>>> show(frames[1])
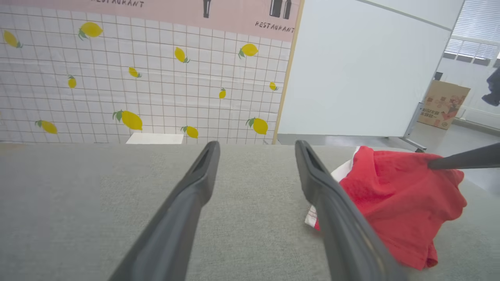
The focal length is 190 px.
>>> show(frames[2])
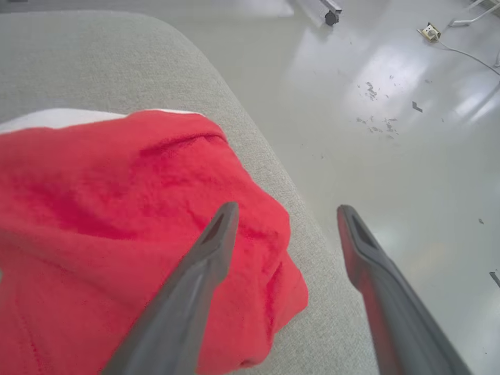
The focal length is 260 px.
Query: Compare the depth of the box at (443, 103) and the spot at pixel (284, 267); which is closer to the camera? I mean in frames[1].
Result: the spot at pixel (284, 267)
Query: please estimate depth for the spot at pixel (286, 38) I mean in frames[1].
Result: approximately 31.9 in
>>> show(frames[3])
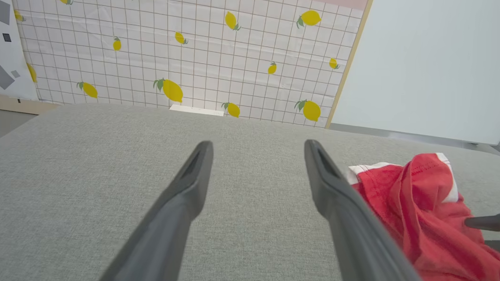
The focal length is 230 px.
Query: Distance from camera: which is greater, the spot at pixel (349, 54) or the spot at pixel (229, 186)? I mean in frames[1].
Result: the spot at pixel (349, 54)
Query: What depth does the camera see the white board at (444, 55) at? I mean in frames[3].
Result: approximately 38.7 in
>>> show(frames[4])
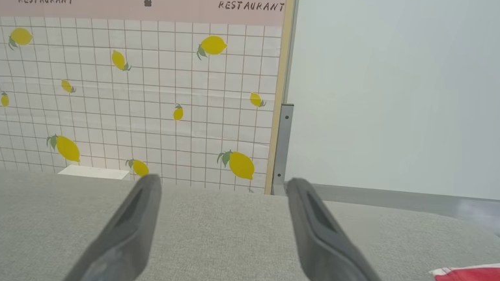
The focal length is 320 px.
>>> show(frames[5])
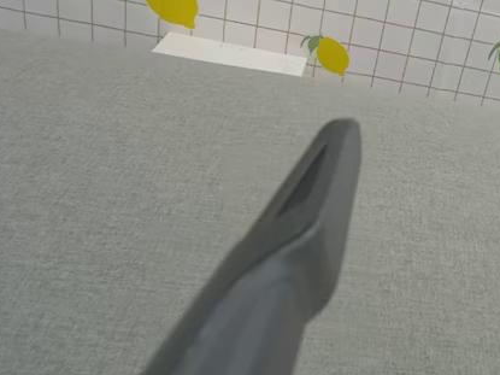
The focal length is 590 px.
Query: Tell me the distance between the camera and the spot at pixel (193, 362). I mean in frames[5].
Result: approximately 2.8 in
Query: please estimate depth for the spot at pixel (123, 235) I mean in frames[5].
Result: approximately 12.1 in
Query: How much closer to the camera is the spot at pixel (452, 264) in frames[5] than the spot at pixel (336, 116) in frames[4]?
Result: 30.3 in
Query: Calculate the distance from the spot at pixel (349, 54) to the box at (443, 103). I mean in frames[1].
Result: approximately 79.7 in
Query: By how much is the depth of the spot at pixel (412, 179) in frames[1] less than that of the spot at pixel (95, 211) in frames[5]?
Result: 3.4 in
